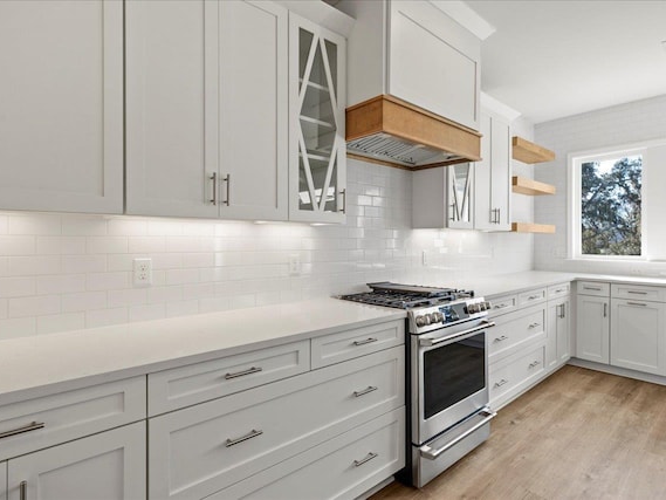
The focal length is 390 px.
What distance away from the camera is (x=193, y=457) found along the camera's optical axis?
1388mm

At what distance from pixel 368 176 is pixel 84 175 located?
184 cm

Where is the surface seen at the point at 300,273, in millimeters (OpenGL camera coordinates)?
(-202, -146, -2465)

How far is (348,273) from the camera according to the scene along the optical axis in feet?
8.96

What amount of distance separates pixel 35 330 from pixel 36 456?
67 centimetres

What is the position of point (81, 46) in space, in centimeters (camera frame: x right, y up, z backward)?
(-87, 71, -140)

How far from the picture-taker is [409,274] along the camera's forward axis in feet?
10.4

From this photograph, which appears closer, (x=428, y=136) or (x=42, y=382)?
(x=42, y=382)

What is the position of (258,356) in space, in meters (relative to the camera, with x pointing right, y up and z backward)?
(-0.29, -0.41, -1.53)

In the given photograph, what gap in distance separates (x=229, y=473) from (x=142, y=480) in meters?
0.32

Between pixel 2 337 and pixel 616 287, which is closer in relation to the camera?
pixel 2 337

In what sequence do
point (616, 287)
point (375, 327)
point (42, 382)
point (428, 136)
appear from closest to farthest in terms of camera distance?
point (42, 382) → point (375, 327) → point (428, 136) → point (616, 287)

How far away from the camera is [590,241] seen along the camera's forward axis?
14.9ft

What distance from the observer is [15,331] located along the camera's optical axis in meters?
1.56

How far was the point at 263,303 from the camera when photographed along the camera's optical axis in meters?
2.28

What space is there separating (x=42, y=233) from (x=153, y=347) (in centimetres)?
68

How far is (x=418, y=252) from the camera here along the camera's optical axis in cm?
326

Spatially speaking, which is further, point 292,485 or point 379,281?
point 379,281

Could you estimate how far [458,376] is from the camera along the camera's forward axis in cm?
234

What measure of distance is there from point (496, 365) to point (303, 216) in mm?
1882

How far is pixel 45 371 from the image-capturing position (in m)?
1.19

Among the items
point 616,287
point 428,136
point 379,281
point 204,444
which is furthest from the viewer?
point 616,287

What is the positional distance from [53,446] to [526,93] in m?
4.37
